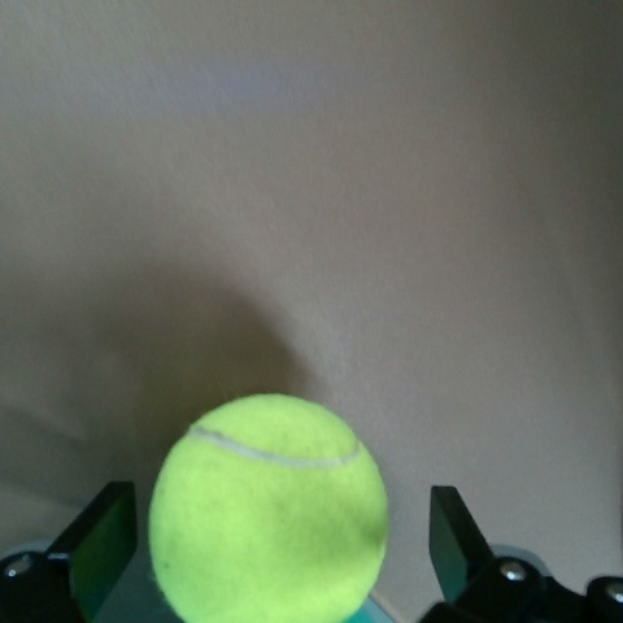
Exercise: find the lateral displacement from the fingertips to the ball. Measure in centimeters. 0.2 cm to the left
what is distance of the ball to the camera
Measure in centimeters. 12.6 cm
